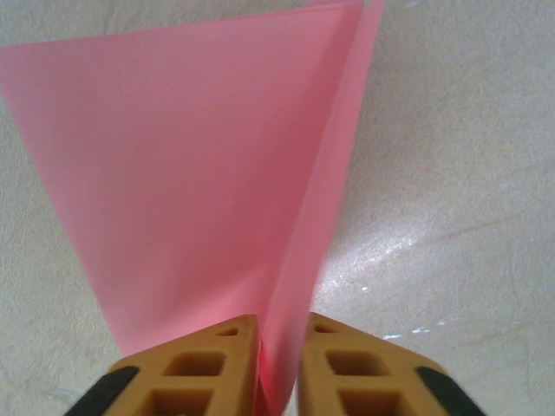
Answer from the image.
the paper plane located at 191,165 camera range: 10.3 centimeters.
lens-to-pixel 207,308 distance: 12.0 centimeters.
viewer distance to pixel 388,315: 12.0 centimeters.
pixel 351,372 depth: 7.4 centimeters.
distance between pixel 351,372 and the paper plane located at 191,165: 7.0 centimeters.
